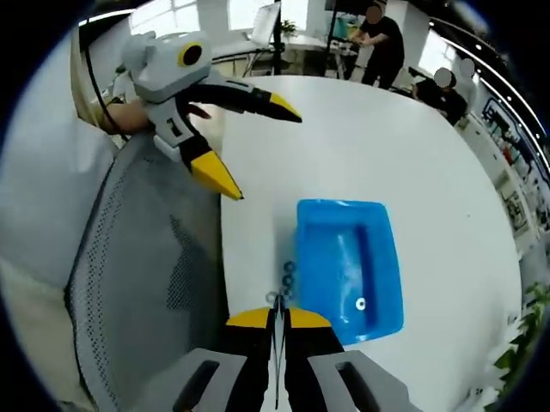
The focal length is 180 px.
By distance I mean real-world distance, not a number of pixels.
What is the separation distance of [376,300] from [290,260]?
0.132m

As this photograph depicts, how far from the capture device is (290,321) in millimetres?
88

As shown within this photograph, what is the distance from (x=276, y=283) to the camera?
22.4 cm

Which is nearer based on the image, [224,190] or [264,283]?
[224,190]

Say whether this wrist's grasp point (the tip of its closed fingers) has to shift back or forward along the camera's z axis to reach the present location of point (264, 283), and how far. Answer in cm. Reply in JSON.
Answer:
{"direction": "forward", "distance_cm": 9.8}

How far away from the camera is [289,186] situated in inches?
11.52

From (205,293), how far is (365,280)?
0.232m

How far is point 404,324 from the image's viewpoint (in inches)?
7.55

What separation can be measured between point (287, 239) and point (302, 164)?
14.7 centimetres

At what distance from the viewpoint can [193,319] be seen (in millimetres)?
208

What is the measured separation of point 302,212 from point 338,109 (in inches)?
15.54

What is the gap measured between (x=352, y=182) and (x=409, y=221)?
5.18 inches

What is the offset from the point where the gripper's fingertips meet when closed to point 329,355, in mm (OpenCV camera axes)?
(16, -10, -73)

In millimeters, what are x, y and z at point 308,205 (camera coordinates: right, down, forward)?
(39, -17, 221)

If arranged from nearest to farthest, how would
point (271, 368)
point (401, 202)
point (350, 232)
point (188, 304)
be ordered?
point (271, 368) → point (188, 304) → point (350, 232) → point (401, 202)

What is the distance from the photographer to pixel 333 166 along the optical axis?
316 millimetres

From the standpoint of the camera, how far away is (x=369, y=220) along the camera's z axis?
243mm

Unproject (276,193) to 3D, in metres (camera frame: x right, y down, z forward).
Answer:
(-0.002, -0.042, 0.286)

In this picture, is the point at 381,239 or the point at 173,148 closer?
the point at 173,148

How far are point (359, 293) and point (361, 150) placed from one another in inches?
11.47

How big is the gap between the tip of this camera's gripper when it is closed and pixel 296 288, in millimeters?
102

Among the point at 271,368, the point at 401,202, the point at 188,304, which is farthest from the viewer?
the point at 401,202

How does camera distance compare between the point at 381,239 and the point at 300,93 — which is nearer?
the point at 381,239

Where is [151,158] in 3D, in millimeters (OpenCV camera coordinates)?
(-158, -77, 179)

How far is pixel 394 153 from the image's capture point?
352 millimetres

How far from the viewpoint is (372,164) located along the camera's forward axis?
0.327 metres

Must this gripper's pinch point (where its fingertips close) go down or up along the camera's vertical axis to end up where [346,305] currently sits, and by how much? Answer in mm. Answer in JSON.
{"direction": "down", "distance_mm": 50}
